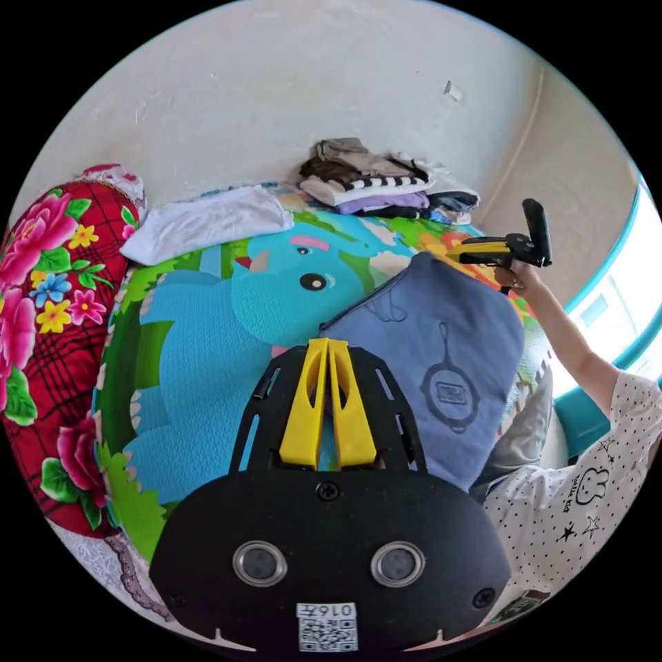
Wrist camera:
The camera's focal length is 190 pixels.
**As seen in the photo, which lies farther from the camera: the point at (405, 350) or the point at (344, 414)?**
The point at (405, 350)

**Which object, the point at (451, 453) or the point at (374, 272), has more distance to the camera?**
The point at (374, 272)

**The point at (232, 382) and the point at (243, 277): which of them is farther from the lens?**
The point at (243, 277)

**Checking: how far is the point at (329, 447) from my camera right now?**
About 19.9 centimetres

**Distance from the point at (232, 382) to the point at (451, 453)?**
About 29.7 centimetres

**Find the distance between the point at (374, 272) and the point at (329, 447).**
About 33.4 centimetres

